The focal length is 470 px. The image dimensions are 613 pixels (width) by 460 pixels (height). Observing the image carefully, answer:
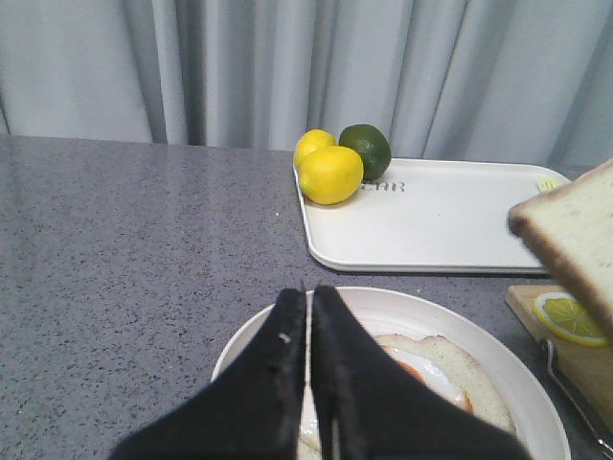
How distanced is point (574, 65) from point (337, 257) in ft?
1.68

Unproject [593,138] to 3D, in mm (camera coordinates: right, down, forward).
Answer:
(465, -114, 770)

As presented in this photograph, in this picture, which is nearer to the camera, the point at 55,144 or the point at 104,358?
the point at 104,358

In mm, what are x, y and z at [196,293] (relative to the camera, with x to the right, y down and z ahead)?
(-89, 69, 380)

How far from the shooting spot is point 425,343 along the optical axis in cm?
32.2

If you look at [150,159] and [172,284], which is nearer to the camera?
[172,284]

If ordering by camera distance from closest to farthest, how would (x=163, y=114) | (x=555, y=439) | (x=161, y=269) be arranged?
(x=555, y=439) → (x=161, y=269) → (x=163, y=114)

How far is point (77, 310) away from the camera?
1.156ft

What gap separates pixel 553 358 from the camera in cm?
33.2

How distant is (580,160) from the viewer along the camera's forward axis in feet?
2.57

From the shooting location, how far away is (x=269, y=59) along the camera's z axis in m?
0.67

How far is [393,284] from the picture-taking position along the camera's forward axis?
1.360ft

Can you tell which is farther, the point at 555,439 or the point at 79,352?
the point at 79,352

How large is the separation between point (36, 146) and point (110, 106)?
0.350ft

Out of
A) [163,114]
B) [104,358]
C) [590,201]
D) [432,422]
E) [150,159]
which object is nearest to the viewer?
[432,422]

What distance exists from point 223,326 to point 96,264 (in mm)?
136

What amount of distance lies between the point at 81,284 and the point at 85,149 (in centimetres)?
30.7

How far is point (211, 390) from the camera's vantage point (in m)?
0.07

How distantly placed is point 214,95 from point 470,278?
43.4 cm

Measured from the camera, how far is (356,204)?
0.54m

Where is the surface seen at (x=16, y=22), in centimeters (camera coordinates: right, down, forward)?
(-37.5, -24.0, 60.9)

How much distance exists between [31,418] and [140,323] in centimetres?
9.1

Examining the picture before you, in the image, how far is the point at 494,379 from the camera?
304mm
